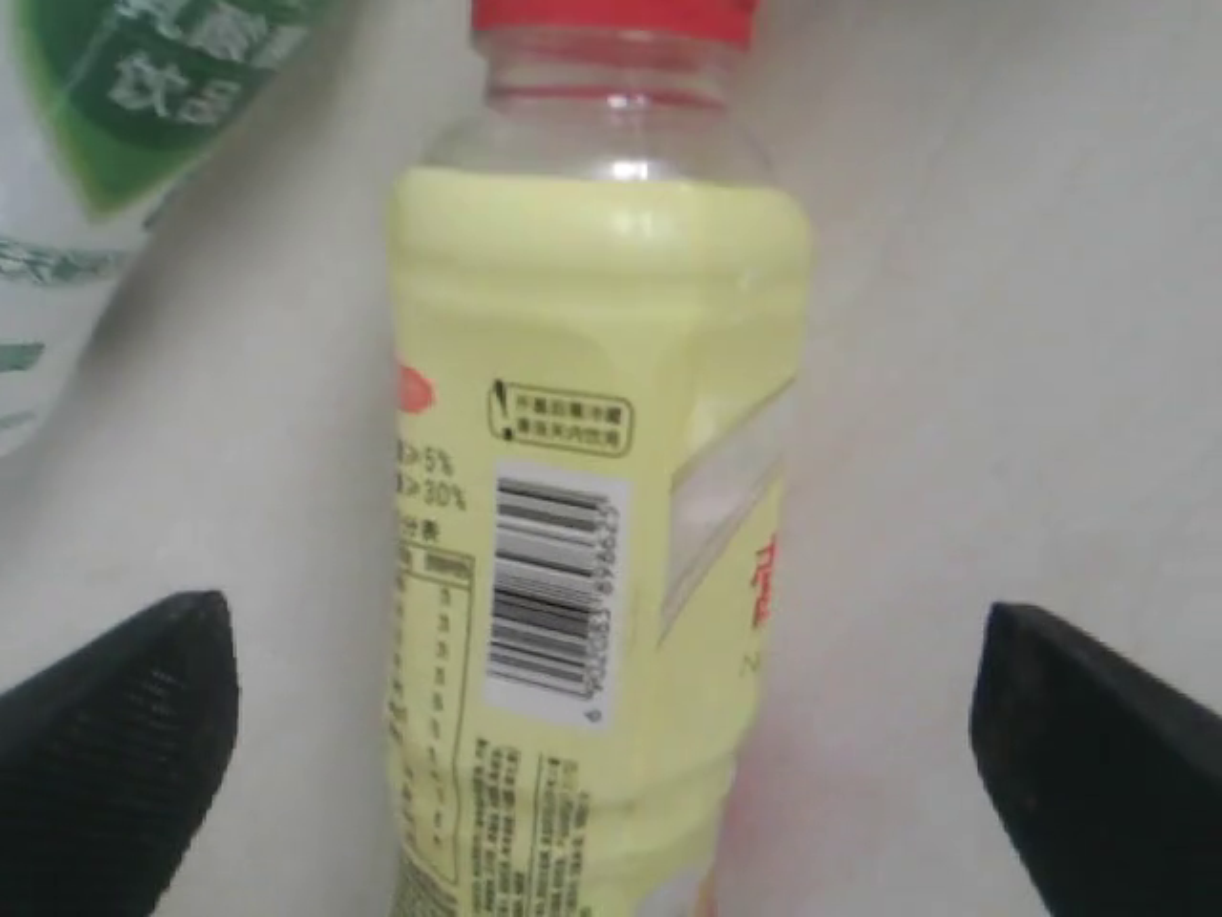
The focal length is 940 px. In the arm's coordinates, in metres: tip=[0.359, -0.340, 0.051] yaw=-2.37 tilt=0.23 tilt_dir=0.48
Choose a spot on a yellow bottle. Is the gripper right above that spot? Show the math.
Yellow bottle: at (600, 258)
Going straight down, the gripper lands at: (629, 644)
Gap right in the image ≈ -0.004 m
Gap up in the image ≈ 0.050 m
Image right, in the arm's axes = (cos(yaw), sin(yaw)) = (cos(-2.37), sin(-2.37)) = (-0.717, -0.697)
Image up, in the arm's axes = (-sin(yaw), cos(yaw)) = (0.697, -0.717)
Move = gap right * image right + gap up * image up = -0.004 * (-0.717, -0.697) + 0.050 * (0.697, -0.717) = (0.038, -0.033) m
Target = tip + move = (0.359, -0.340) + (0.038, -0.033) = (0.397, -0.373) m
Distance to move = sqrt(0.038^2 + (-0.033)^2) = 0.050 m
Lined up (within 0.02 m)? 0.050 >= 0.02, so no
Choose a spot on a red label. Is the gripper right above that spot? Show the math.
Red label: at (417, 396)
Going straight down, the gripper lands at: (629, 644)
Gap right in the image ≈ -0.030 m
Gap up in the image ≈ 0.031 m
Image right, in the arm's axes = (cos(yaw), sin(yaw)) = (cos(-2.37), sin(-2.37)) = (-0.717, -0.697)
Image up, in the arm's axes = (-sin(yaw), cos(yaw)) = (0.697, -0.717)
Move = gap right * image right + gap up * image up = -0.030 * (-0.717, -0.697) + 0.031 * (0.697, -0.717) = (0.043, -0.001) m
Target = tip + move = (0.359, -0.340) + (0.043, -0.001) = (0.402, -0.341) m
Distance to move = sqrt(0.043^2 + (-0.001)^2) = 0.043 m
Lined up (within 0.02 m)? 0.043 >= 0.02, so no
